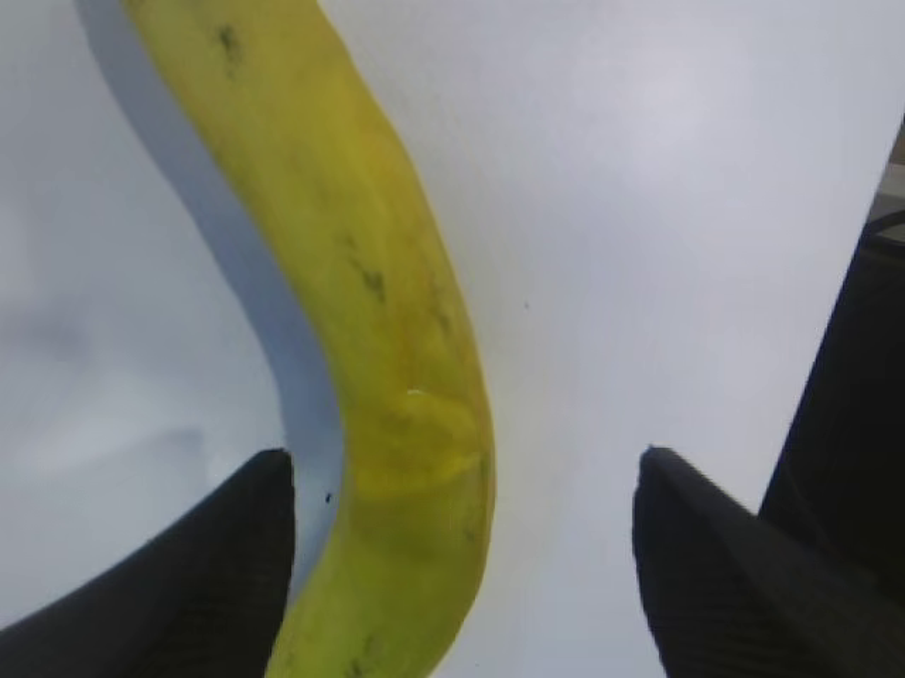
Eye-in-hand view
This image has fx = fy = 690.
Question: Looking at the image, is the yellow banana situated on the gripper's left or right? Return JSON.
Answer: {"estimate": "left"}

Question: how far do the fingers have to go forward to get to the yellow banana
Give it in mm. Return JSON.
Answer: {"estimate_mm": 30}

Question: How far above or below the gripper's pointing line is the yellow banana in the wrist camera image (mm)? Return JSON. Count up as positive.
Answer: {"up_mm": 67}

